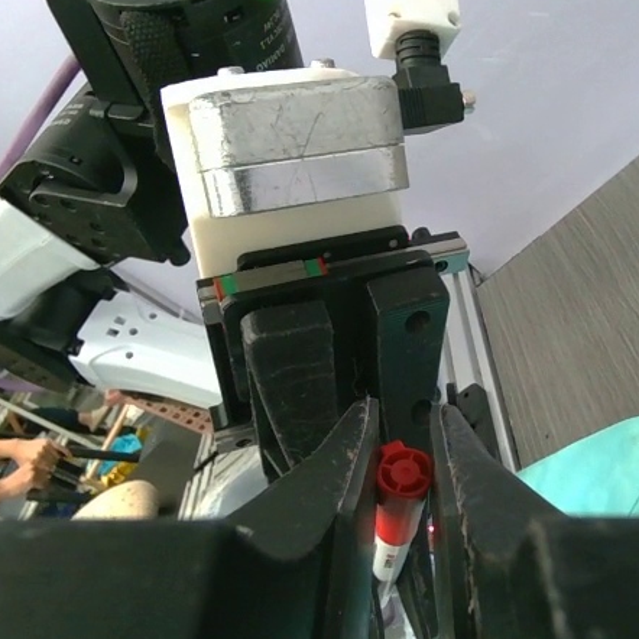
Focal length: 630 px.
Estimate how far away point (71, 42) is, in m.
0.200
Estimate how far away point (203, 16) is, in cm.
17.6
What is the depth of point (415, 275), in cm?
18.3
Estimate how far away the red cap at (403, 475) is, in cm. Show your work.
Actual span ≈ 1.0 cm
Edge pixels: (401, 498), (407, 446)
Span in the image = sqrt((407 - 401)^2 + (498 - 446)^2) = 52 px
Depth = focal length * actual span / span in the image = 630 * 1.0 / 52 = 12.1 cm
